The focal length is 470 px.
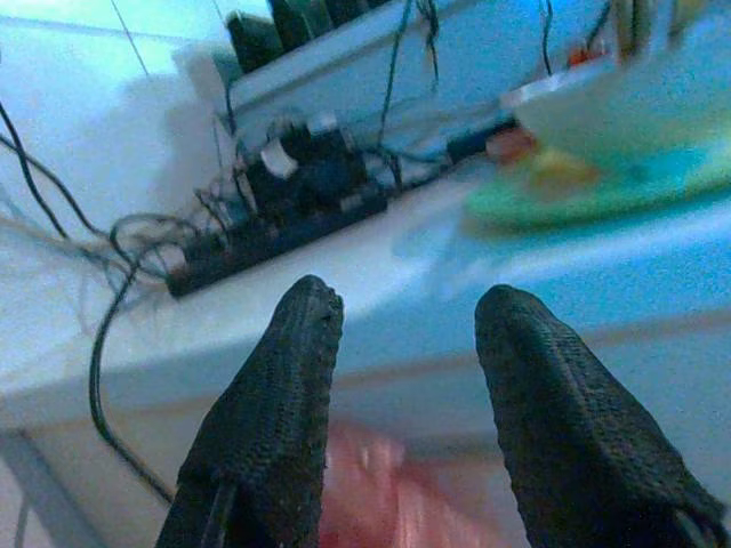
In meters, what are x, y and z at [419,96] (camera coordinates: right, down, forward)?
(0.077, -0.265, 0.680)

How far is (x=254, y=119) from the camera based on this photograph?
79.5 centimetres

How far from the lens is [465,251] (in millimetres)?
269

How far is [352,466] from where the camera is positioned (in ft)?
0.83

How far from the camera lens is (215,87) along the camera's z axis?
0.80 meters

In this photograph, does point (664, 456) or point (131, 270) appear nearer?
point (664, 456)

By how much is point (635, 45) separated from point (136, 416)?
0.37 meters

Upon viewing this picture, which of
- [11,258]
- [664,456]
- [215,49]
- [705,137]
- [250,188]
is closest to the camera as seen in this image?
[664,456]

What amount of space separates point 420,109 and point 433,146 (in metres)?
0.06

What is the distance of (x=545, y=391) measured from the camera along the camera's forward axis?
0.07m

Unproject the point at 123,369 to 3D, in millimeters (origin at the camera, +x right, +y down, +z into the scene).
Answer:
(-168, 65, 314)

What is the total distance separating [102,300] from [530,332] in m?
0.55

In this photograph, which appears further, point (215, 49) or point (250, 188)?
point (215, 49)

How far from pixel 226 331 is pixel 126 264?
12.27 inches

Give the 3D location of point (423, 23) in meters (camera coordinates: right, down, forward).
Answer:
(0.076, -0.346, 0.627)

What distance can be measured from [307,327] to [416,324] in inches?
6.06

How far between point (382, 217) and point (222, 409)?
1.370 feet

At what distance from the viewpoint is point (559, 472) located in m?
0.07

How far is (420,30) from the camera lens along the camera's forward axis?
63.5 cm

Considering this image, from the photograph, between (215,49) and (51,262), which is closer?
(51,262)

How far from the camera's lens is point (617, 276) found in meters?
0.19

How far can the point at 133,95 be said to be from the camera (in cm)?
63.7

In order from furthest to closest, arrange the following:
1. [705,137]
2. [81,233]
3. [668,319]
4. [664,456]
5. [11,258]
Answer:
[81,233] > [11,258] > [705,137] > [668,319] > [664,456]
